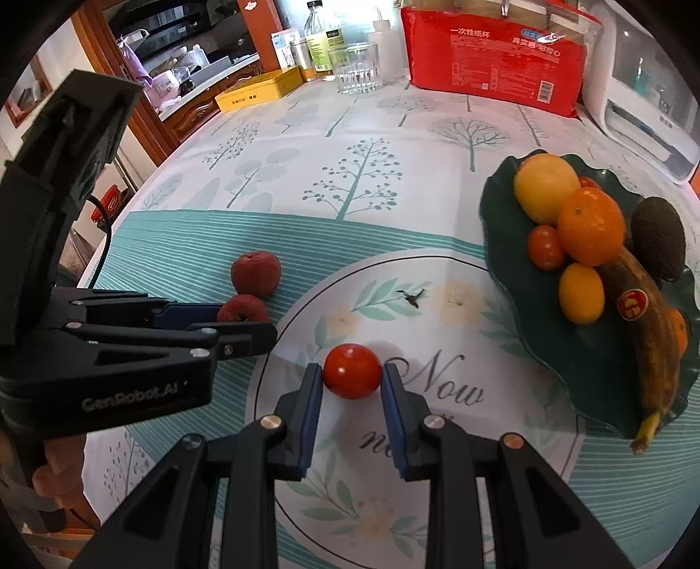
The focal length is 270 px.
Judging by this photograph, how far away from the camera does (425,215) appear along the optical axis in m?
0.188

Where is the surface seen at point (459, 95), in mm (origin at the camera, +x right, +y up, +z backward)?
(166, 316, -296)

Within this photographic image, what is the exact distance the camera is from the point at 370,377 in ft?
0.374

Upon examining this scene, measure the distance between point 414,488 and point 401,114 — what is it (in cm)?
37.5

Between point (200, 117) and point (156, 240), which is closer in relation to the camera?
point (156, 240)

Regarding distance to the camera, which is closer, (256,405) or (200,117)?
(256,405)

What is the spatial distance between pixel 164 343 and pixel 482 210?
18.3cm

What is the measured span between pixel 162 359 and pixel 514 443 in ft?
0.367

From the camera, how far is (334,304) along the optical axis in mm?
167

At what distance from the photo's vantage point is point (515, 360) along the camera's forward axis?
5.07 inches

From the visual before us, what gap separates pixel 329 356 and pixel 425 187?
0.528ft

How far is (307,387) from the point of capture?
0.101 metres

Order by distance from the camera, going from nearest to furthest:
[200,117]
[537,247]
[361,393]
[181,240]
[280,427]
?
1. [280,427]
2. [361,393]
3. [537,247]
4. [181,240]
5. [200,117]

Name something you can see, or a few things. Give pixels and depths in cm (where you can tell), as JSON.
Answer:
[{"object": "dark green leaf-shaped plate", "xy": [582, 345]}, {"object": "red package", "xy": [494, 52]}, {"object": "small red tomato", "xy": [352, 371], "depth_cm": 11.3}, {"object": "glass", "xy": [357, 70]}, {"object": "yellow box", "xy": [258, 89], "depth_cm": 38.8}]

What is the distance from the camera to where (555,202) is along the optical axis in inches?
5.09

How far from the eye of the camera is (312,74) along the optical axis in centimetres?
42.3

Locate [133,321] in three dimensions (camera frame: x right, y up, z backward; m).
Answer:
(-0.126, -0.012, -0.117)

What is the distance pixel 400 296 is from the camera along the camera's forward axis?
0.529 feet
